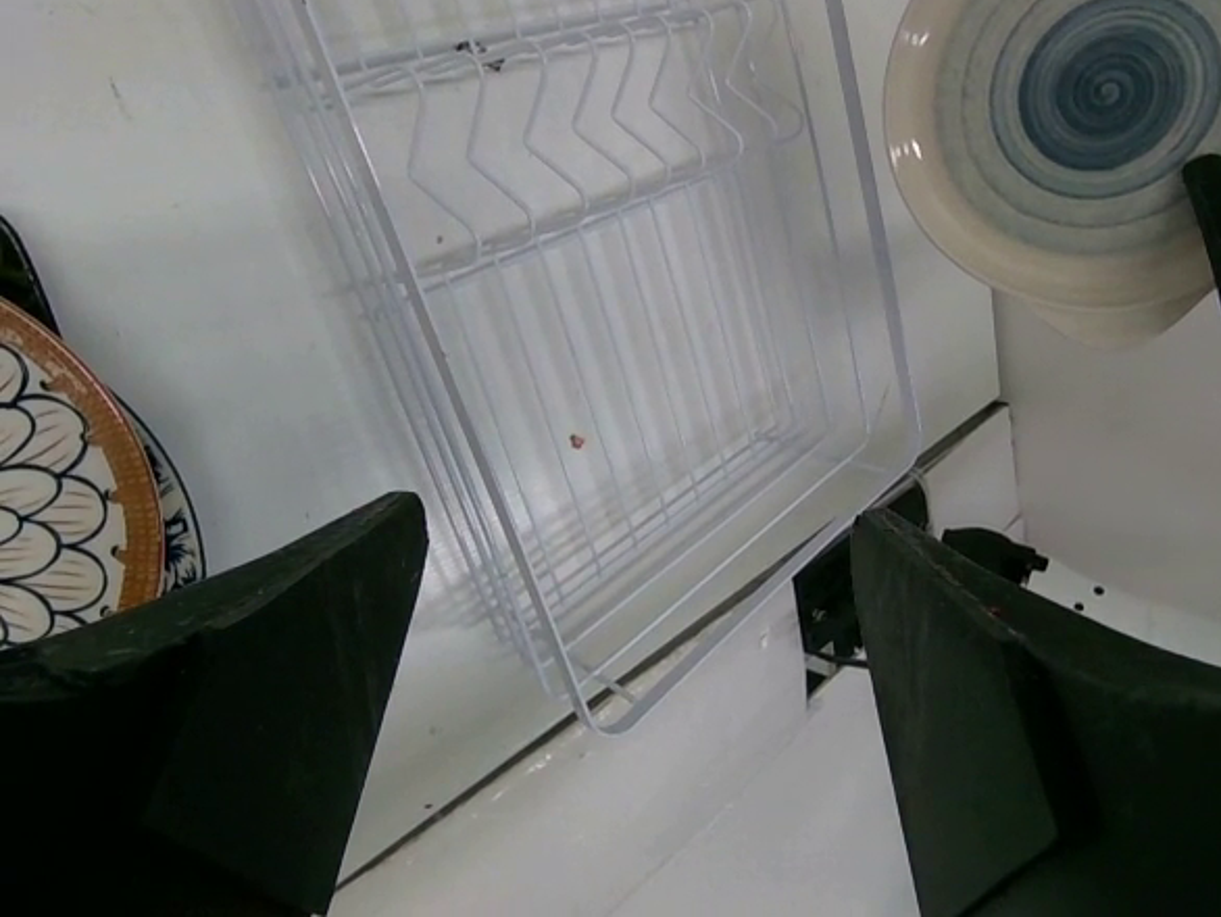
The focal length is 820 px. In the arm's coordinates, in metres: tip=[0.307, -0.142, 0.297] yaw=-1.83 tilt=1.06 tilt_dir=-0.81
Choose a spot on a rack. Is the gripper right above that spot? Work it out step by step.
Rack: pixel (563, 140)
Going straight down, the gripper lands at: (207, 437)
Gap right in the picture ≈ 0.186 m
Gap up in the picture ≈ 0.165 m
Picture right, in the arm's axes = (cos(yaw), sin(yaw)) = (cos(-1.83), sin(-1.83)) = (-0.256, -0.967)
Picture up, in the arm's axes = (-sin(yaw), cos(yaw)) = (0.967, -0.256)
Move = gap right × picture right + gap up × picture up = 0.186 × (-0.256, -0.967) + 0.165 × (0.967, -0.256) = (0.112, -0.222) m
Goal = tip + move = (0.307, -0.142) + (0.112, -0.222) = (0.419, -0.364) m
Length of the move = √(0.112² + (-0.222)²) = 0.249 m
Lined up (within 0.02 m)? 0.249 ≥ 0.02, so no
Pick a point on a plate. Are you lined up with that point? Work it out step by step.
Plate: pixel (1076, 57)
Going straight down, the gripper lands at: (207, 437)
Gap right in the picture ≈ 0.269 m
Gap up in the picture ≈ 0.165 m
Picture right, in the arm's axes = (cos(yaw), sin(yaw)) = (cos(-1.83), sin(-1.83)) = (-0.256, -0.967)
Picture up, in the arm's axes = (-sin(yaw), cos(yaw)) = (0.967, -0.256)
Move = gap right × picture right + gap up × picture up = 0.269 × (-0.256, -0.967) + 0.165 × (0.967, -0.256) = (0.091, -0.302) m
Goal = tip + move = (0.307, -0.142) + (0.091, -0.302) = (0.398, -0.444) m
Length of the move = √(0.091² + (-0.302)²) = 0.315 m
Lined up (within 0.02 m)? 0.315 ≥ 0.02, so no
